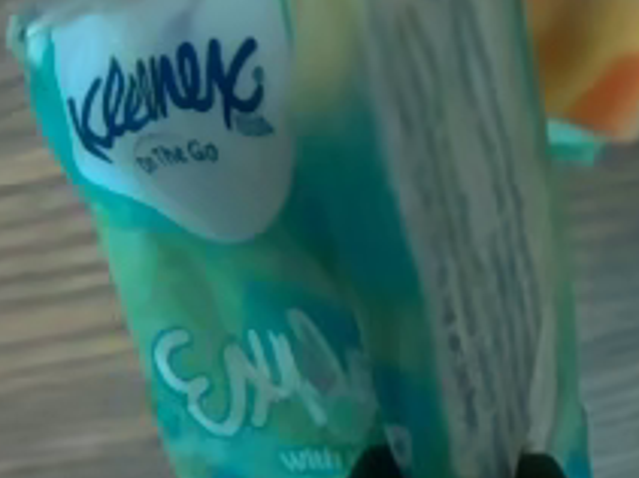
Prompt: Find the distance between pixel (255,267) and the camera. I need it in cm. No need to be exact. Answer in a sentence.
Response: The camera is separated from pixel (255,267) by 9cm.

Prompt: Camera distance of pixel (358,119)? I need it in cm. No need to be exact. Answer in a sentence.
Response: Pixel (358,119) is at a depth of 8cm.

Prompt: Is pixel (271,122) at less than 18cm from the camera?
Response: yep

